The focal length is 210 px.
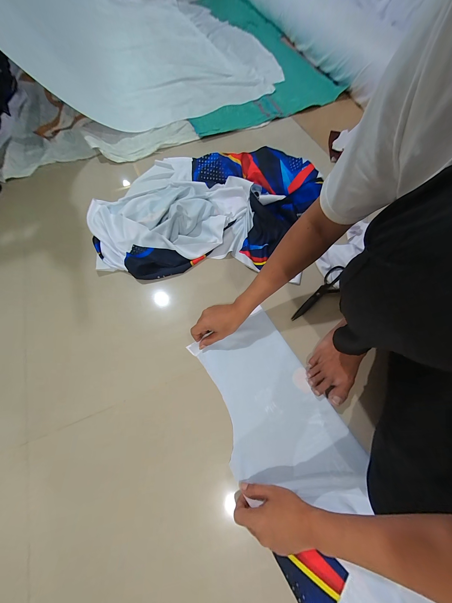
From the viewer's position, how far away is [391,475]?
1.105ft

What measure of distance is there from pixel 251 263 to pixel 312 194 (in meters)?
0.289

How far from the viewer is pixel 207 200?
0.676 meters

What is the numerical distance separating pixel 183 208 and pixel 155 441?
23.62 inches

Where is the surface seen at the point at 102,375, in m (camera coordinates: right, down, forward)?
(-0.327, 0.197, 0.569)

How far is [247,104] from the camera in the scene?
0.894m

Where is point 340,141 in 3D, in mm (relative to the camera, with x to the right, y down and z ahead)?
(433, -605, 794)

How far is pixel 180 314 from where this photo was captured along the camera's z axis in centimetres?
60.4

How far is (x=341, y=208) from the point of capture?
32.6cm

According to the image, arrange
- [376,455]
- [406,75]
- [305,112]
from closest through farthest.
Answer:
[406,75], [376,455], [305,112]

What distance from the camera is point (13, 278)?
67.1 centimetres

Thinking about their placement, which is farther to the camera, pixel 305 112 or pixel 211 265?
pixel 305 112

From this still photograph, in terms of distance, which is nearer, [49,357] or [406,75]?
[406,75]

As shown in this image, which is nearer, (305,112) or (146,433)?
(146,433)

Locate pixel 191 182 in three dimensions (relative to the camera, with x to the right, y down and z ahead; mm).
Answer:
(-118, -417, 738)

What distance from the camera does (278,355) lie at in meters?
0.533

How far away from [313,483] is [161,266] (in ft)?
2.066

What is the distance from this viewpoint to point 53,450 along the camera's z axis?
479mm

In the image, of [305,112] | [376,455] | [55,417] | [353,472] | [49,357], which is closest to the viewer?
[376,455]

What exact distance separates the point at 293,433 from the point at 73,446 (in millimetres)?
493

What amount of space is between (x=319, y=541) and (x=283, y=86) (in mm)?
1449

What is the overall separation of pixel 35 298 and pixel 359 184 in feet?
2.892

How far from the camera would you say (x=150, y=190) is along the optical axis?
2.349ft
